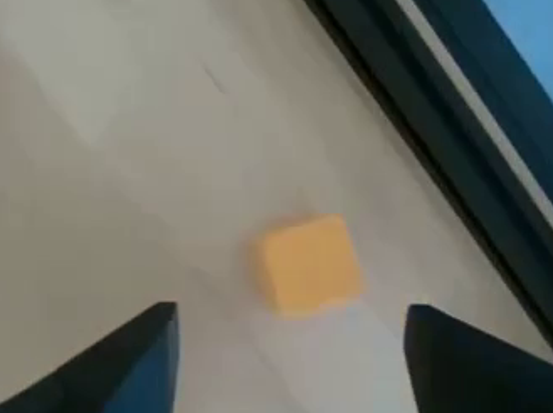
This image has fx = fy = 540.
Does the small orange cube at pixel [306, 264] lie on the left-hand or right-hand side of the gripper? right
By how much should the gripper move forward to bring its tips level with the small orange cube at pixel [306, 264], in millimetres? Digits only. 77
